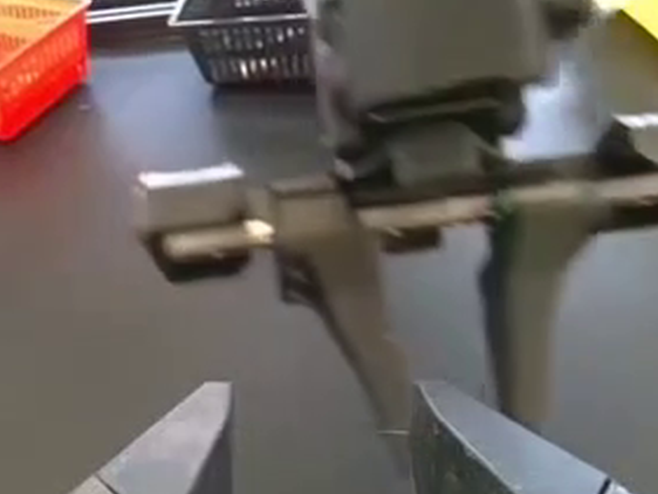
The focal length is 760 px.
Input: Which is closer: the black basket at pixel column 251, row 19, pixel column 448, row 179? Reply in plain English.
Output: In this photo, of the black basket at pixel column 251, row 19 and pixel column 448, row 179, the one closer to the camera is pixel column 448, row 179.
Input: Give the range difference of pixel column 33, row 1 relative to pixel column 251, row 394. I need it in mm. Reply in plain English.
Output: With pixel column 251, row 394 set to zero depth, pixel column 33, row 1 sits at 221 mm.
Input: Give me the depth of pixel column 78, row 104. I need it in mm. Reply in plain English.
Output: Looking through the camera, pixel column 78, row 104 is about 517 mm away.
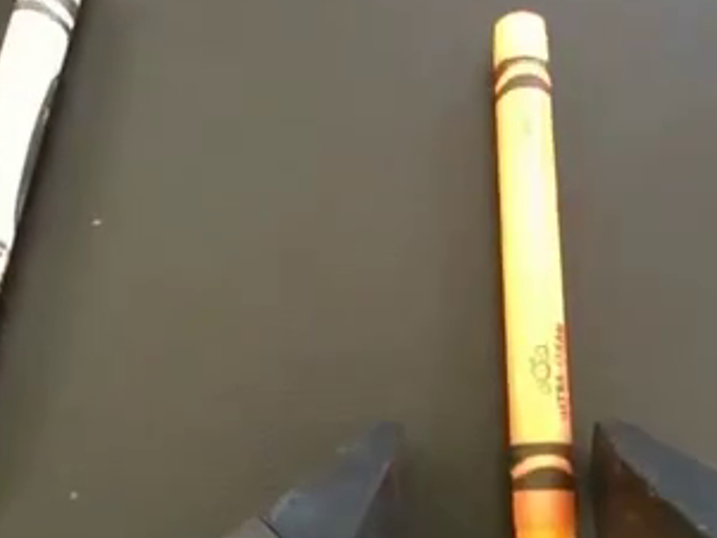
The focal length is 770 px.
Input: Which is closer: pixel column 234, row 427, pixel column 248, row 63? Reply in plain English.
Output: In this photo, of pixel column 234, row 427 and pixel column 248, row 63, the one closer to the camera is pixel column 234, row 427.
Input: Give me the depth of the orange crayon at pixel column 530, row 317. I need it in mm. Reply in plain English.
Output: Looking through the camera, the orange crayon at pixel column 530, row 317 is about 108 mm away.
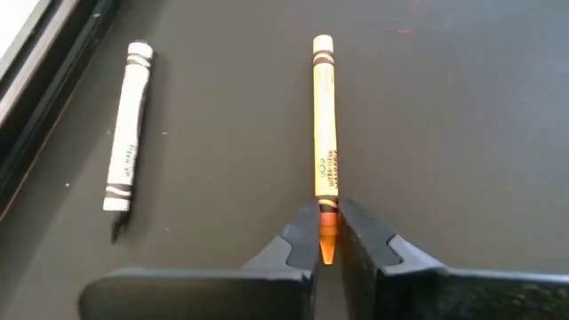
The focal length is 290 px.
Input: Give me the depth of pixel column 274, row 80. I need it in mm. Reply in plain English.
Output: Looking through the camera, pixel column 274, row 80 is about 129 mm away.
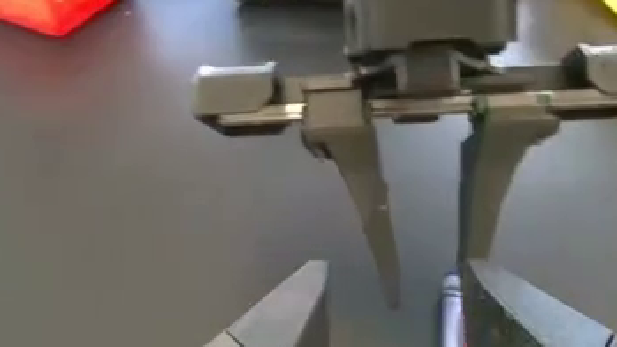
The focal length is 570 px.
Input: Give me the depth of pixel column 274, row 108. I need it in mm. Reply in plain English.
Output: Looking through the camera, pixel column 274, row 108 is about 222 mm away.
